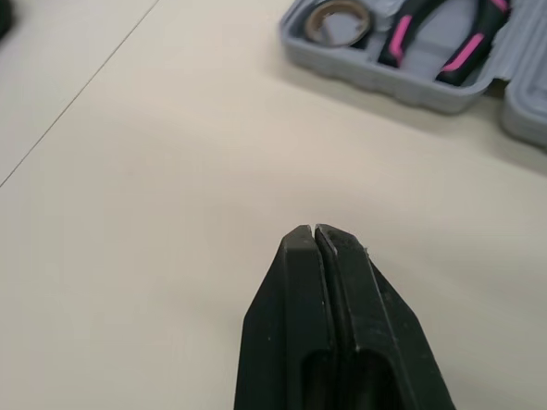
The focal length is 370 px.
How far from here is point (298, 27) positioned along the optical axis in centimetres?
21.4

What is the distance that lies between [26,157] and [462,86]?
0.858ft

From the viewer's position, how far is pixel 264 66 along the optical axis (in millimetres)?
228

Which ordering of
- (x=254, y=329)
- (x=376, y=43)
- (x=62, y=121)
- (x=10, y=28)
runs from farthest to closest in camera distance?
(x=10, y=28), (x=62, y=121), (x=376, y=43), (x=254, y=329)

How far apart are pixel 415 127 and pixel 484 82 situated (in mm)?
37

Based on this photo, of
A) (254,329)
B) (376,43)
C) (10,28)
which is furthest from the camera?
(10,28)

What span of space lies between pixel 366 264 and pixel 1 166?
256mm

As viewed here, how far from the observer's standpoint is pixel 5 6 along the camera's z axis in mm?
273

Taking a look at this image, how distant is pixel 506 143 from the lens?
0.17 m

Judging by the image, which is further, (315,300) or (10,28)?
(10,28)

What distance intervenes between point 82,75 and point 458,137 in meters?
0.25

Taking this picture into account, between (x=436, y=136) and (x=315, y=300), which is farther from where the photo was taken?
(x=436, y=136)

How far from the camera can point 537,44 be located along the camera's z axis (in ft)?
0.56

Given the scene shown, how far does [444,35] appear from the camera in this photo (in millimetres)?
200

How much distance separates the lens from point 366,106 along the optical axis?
20.1 cm

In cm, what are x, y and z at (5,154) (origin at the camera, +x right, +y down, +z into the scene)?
(-17.5, -3.3, 24.0)

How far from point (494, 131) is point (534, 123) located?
0.076 feet

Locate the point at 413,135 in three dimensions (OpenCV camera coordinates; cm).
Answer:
(7.3, -3.6, 18.7)

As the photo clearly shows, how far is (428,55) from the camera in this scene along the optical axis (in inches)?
7.86

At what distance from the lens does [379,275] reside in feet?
0.23

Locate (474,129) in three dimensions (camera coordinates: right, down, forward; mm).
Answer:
(102, -39, 182)

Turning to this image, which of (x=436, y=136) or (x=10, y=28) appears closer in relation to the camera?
(x=436, y=136)

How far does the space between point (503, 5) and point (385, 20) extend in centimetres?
6.0
